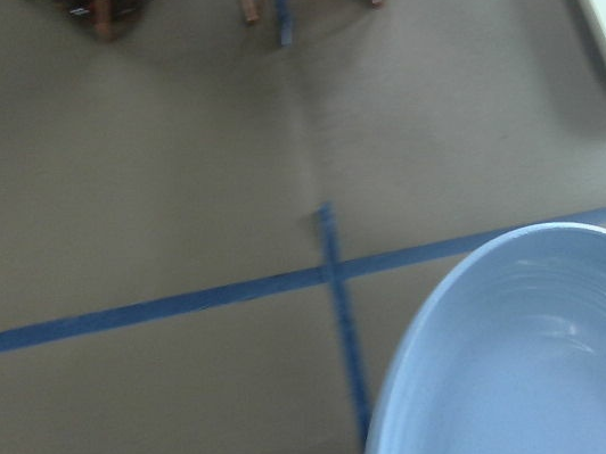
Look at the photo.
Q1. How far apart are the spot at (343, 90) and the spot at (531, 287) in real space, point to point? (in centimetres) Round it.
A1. approx. 17 centimetres

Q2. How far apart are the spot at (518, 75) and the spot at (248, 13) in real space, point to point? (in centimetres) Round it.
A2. approx. 19 centimetres

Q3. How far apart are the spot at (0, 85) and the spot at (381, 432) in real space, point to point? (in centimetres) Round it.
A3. approx. 26 centimetres

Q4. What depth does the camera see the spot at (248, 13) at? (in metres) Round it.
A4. approx. 0.33 metres

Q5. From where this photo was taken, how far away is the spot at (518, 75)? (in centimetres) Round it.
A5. approx. 36 centimetres

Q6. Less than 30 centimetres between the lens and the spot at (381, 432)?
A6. yes

